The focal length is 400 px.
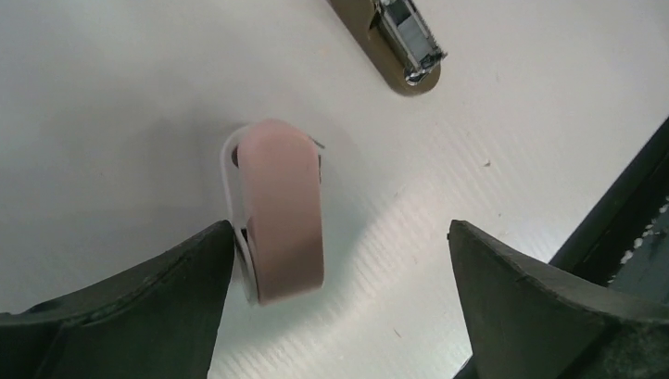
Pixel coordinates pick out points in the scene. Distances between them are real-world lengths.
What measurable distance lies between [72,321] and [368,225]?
127mm

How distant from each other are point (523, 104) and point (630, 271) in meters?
0.130

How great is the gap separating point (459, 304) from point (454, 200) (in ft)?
0.169

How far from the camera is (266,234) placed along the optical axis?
0.123 m

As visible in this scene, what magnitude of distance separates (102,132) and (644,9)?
1.066 feet

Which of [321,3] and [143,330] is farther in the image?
[321,3]

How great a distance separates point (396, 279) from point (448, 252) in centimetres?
3.1

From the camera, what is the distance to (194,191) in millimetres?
152

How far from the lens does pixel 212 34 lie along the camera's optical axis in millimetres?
155

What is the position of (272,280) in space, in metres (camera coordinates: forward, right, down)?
(0.128, -0.020, 0.029)

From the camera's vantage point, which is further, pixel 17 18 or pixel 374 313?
pixel 374 313

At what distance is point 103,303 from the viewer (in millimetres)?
77

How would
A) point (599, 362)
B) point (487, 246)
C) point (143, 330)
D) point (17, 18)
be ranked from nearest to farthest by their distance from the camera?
point (599, 362), point (143, 330), point (487, 246), point (17, 18)

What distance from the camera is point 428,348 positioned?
0.623 ft

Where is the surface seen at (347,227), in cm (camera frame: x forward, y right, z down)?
(17.5, 0.6, 1.6)

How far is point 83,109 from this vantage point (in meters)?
0.139

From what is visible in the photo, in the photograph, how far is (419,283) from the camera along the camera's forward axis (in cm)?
18.8

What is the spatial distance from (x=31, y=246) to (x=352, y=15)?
0.478 ft

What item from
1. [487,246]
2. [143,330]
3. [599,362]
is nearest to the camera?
[599,362]

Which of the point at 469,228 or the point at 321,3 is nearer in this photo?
the point at 469,228

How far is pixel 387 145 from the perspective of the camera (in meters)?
0.183

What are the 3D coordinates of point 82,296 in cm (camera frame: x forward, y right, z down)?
(8.3, -5.2, 2.2)

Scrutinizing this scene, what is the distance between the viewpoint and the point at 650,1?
0.258 meters
